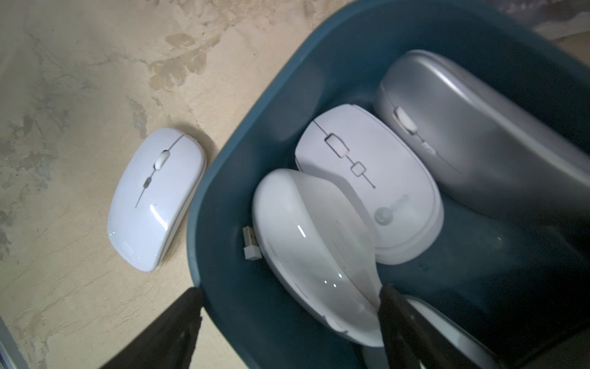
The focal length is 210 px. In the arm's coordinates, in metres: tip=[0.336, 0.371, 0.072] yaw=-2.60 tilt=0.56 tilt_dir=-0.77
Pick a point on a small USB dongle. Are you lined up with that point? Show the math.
Small USB dongle: pixel (250, 244)
Where the gripper would land: (296, 291)
Error right in the picture ≈ -0.029 m
Error up in the picture ≈ 0.018 m
Picture right, in the arm's axes = (cos(yaw), sin(yaw)) = (cos(-2.60), sin(-2.60)) = (-0.857, -0.516)
Picture up, in the arm's axes = (-sin(yaw), cos(yaw)) = (0.516, -0.857)
Move = error right × picture right + error up × picture up = -0.029 × (-0.857, -0.516) + 0.018 × (0.516, -0.857) = (0.034, 0.000) m
Target = tip + move = (0.336, 0.371) + (0.034, 0.000) = (0.370, 0.371) m
Distance to move = √(0.034² + 0.000²) = 0.034 m
Lined up (within 0.02 m)? 0.034 ≥ 0.02, so no
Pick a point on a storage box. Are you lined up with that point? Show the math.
Storage box: pixel (230, 159)
Where the gripper would land: (296, 291)
Error right in the picture ≈ -0.030 m
Error up in the picture ≈ 0.060 m
Picture right, in the arm's axes = (cos(yaw), sin(yaw)) = (cos(-2.60), sin(-2.60)) = (-0.857, -0.516)
Picture up, in the arm's axes = (-sin(yaw), cos(yaw)) = (0.516, -0.857)
Move = error right × picture right + error up × picture up = -0.030 × (-0.857, -0.516) + 0.060 × (0.516, -0.857) = (0.057, -0.036) m
Target = tip + move = (0.336, 0.371) + (0.057, -0.036) = (0.393, 0.335) m
Distance to move = √(0.057² + (-0.036)²) = 0.067 m
Lined up (within 0.02 m)? 0.067 ≥ 0.02, so no
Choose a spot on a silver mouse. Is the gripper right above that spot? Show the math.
Silver mouse: pixel (472, 134)
Where the gripper would land: (296, 291)
Error right in the picture ≈ 0.082 m
Error up in the picture ≈ 0.072 m
Picture right, in the arm's axes = (cos(yaw), sin(yaw)) = (cos(-2.60), sin(-2.60)) = (-0.857, -0.516)
Picture up, in the arm's axes = (-sin(yaw), cos(yaw)) = (0.516, -0.857)
Move = error right × picture right + error up × picture up = 0.082 × (-0.857, -0.516) + 0.072 × (0.516, -0.857) = (-0.033, -0.104) m
Target = tip + move = (0.336, 0.371) + (-0.033, -0.104) = (0.303, 0.267) m
Distance to move = √((-0.033)² + (-0.104)²) = 0.109 m
Lined up (within 0.02 m)? 0.109 ≥ 0.02, so no
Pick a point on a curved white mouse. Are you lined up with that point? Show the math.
Curved white mouse: pixel (312, 243)
Where the gripper would land: (296, 291)
Error right in the picture ≈ 0.008 m
Error up in the picture ≈ 0.023 m
Picture right, in the arm's axes = (cos(yaw), sin(yaw)) = (cos(-2.60), sin(-2.60)) = (-0.857, -0.516)
Picture up, in the arm's axes = (-sin(yaw), cos(yaw)) = (0.516, -0.857)
Move = error right × picture right + error up × picture up = 0.008 × (-0.857, -0.516) + 0.023 × (0.516, -0.857) = (0.005, -0.024) m
Target = tip + move = (0.336, 0.371) + (0.005, -0.024) = (0.341, 0.347) m
Distance to move = √(0.005² + (-0.024)²) = 0.025 m
Lined up (within 0.02 m)? 0.025 ≥ 0.02, so no
